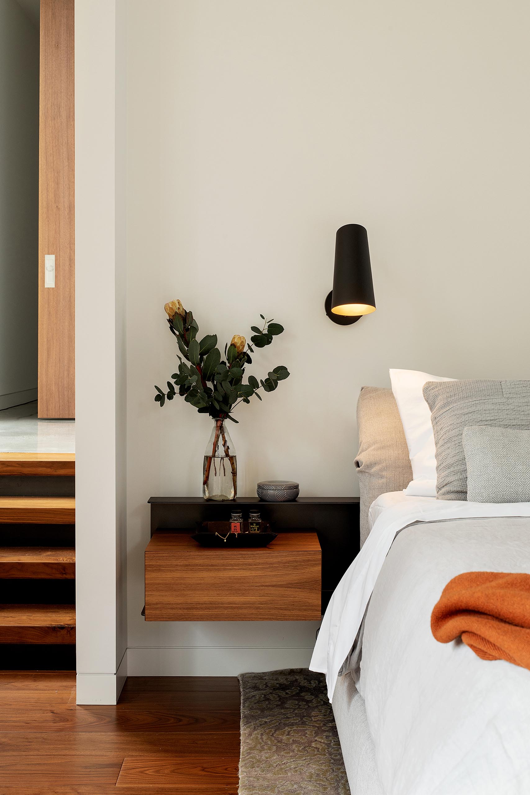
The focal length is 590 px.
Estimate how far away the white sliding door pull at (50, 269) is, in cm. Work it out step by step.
Endpoints: (49, 254), (49, 287)
Real span ≈ 22.2 cm
Apparent span = 287 - 254 = 33 px
Distance from the camera = focal length · real span / apparent span = 590 · 22.2 / 33 = 396.9 cm
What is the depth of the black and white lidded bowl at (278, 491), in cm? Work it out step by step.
Endpoints: (256, 491), (299, 491)
Real span ≈ 15.9 cm
Apparent span = 299 - 256 = 43 px
Distance from the camera = focal length · real span / apparent span = 590 · 15.9 / 43 = 218.2 cm
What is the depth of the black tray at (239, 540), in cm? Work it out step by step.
Endpoints: (191, 536), (276, 537)
Real span ≈ 29.2 cm
Apparent span = √((276 - 191)² + (537 - 536)²) = 85 px
Distance from the camera = focal length · real span / apparent span = 590 · 29.2 / 85 = 202.7 cm
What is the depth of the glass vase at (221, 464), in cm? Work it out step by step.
Endpoints: (220, 418), (218, 500)
Real span ≈ 30.4 cm
Apparent span = √((220 - 218)² + (500 - 418)²) = 82 px
Distance from the camera = focal length · real span / apparent span = 590 · 30.4 / 82 = 218.7 cm
